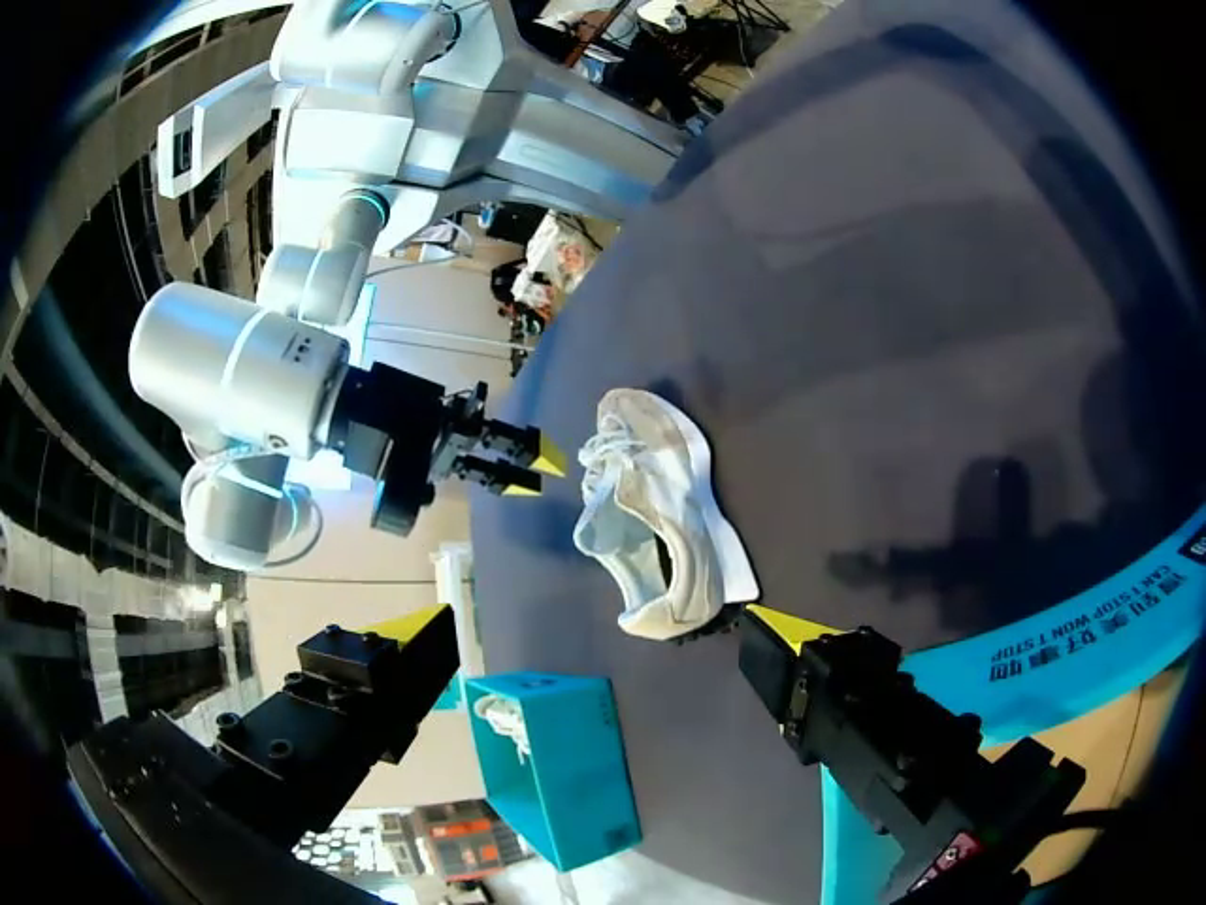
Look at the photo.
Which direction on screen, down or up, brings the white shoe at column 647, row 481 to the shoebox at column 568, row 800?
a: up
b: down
b
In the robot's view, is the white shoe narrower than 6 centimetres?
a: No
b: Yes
a
